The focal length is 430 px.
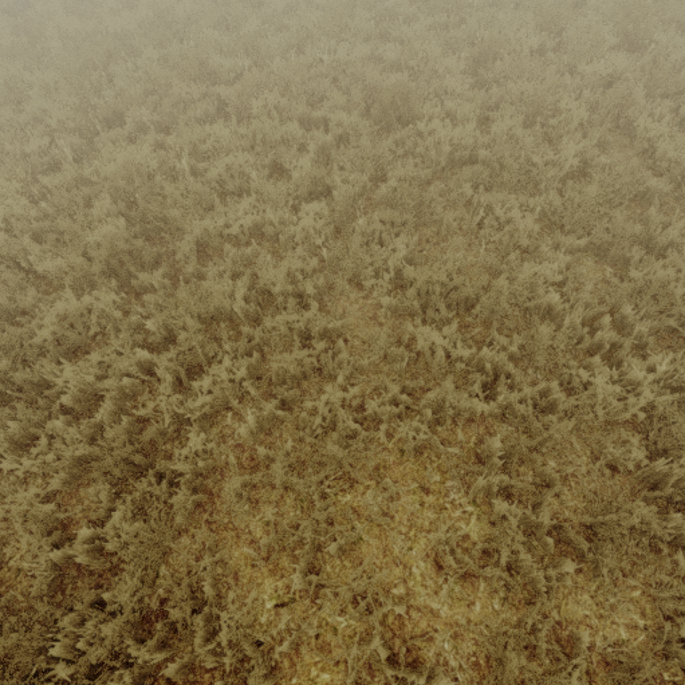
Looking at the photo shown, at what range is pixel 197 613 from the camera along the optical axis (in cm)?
343

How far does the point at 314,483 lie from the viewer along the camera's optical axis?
388 centimetres

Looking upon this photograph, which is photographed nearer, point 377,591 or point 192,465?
point 377,591

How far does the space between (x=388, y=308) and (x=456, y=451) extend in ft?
5.63

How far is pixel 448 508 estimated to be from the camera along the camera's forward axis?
3.77 metres

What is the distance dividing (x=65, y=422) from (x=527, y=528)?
443 centimetres

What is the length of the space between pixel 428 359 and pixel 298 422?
144 cm

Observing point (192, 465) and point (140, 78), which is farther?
point (140, 78)

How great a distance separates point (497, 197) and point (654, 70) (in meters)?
3.39

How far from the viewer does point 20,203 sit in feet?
18.3

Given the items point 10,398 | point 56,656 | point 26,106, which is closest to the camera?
point 56,656

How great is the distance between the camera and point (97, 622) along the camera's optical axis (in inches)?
130

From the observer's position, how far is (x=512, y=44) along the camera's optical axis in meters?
6.82

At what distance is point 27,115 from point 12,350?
563cm

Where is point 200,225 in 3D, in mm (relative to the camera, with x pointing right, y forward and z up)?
(-1755, 5213, 1446)

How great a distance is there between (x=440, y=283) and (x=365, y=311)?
915 millimetres

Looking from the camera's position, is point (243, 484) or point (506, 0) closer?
point (243, 484)

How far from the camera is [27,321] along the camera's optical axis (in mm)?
5070

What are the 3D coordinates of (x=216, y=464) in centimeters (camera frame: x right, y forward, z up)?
(-121, 411, -116)

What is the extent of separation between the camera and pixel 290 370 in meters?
4.22

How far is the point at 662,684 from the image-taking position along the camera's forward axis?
309 cm

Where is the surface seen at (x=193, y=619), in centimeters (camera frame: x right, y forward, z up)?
(-109, 316, -202)

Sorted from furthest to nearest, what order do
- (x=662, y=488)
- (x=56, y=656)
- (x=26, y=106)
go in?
(x=26, y=106) → (x=662, y=488) → (x=56, y=656)
